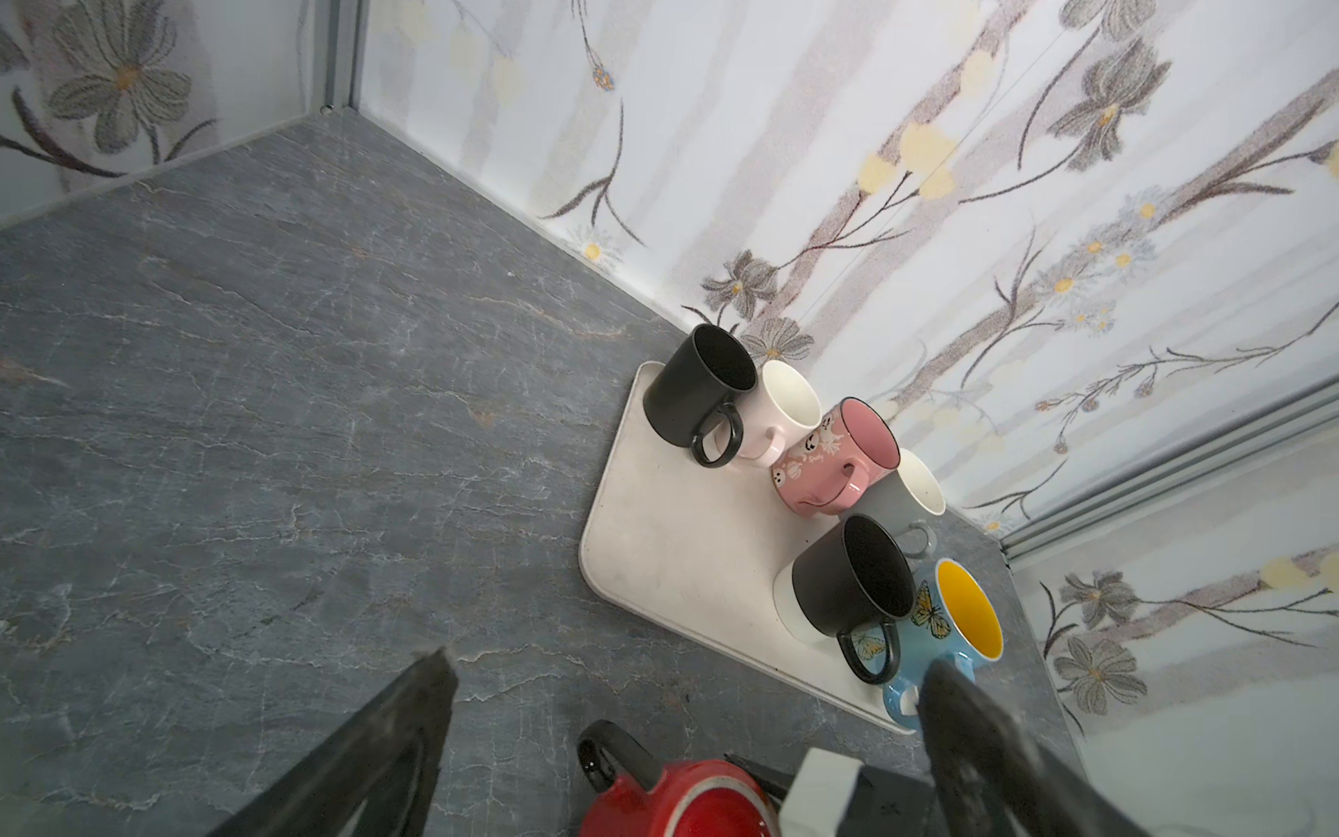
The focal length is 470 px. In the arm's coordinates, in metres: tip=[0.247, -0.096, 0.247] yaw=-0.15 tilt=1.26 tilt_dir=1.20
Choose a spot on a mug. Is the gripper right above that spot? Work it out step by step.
Mug: pixel (674, 797)
Where the gripper would land: (420, 796)
Error right in the picture ≈ 0.091 m
Error up in the picture ≈ -0.005 m
Picture right, in the arm's axes = (cos(yaw), sin(yaw)) = (cos(-0.15), sin(-0.15)) = (0.989, -0.149)
Picture up, in the arm's axes = (-sin(yaw), cos(yaw)) = (0.149, 0.989)
Move = error right · picture right + error up · picture up = 0.091 · (0.989, -0.149) + (-0.005) · (0.149, 0.989) = (0.089, -0.019) m
New position = tip + move = (0.247, -0.096) + (0.089, -0.019) = (0.336, -0.115) m
Distance to move = √(0.089² + (-0.019)²) = 0.091 m
Lined up (within 0.02 m)? 0.091 ≥ 0.02, so no
